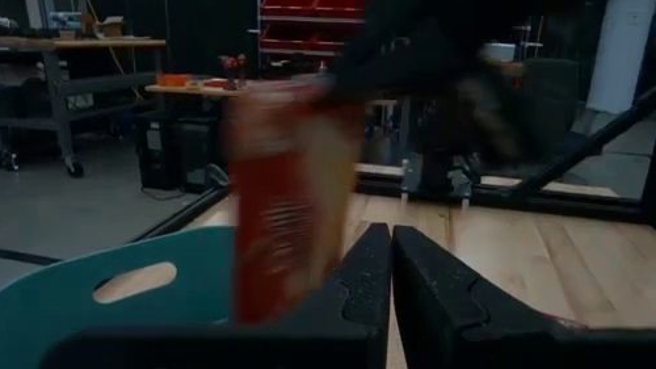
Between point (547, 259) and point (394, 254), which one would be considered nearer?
point (394, 254)

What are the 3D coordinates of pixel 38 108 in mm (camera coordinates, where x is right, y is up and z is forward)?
(-2525, 669, 3844)

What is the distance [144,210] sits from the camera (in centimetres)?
317.7

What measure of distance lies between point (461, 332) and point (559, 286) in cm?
57.0

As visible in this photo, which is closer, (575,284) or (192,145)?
(575,284)

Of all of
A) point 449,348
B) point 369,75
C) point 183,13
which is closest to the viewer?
point 449,348

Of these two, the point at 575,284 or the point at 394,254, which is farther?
the point at 575,284

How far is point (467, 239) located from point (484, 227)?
62 millimetres

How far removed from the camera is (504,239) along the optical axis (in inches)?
26.04

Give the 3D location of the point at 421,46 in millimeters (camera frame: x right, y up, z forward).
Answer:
(49, 72, 216)

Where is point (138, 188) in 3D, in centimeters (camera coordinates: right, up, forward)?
(-156.0, -3.0, 361.3)

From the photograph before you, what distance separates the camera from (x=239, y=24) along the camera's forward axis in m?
4.85

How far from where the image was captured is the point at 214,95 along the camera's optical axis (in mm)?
3300

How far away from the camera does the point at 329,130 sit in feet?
0.70

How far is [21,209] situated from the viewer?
10.349ft

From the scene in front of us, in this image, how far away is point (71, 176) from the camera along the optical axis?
3807mm

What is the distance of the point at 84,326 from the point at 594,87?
5261mm

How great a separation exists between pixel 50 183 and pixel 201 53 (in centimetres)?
214.5

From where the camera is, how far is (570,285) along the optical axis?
541 millimetres

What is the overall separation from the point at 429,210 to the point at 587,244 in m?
0.26

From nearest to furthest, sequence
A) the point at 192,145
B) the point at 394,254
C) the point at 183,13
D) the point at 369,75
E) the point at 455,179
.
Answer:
1. the point at 394,254
2. the point at 369,75
3. the point at 455,179
4. the point at 192,145
5. the point at 183,13

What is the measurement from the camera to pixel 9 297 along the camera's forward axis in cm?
29.6

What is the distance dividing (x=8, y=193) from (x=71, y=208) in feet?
2.11
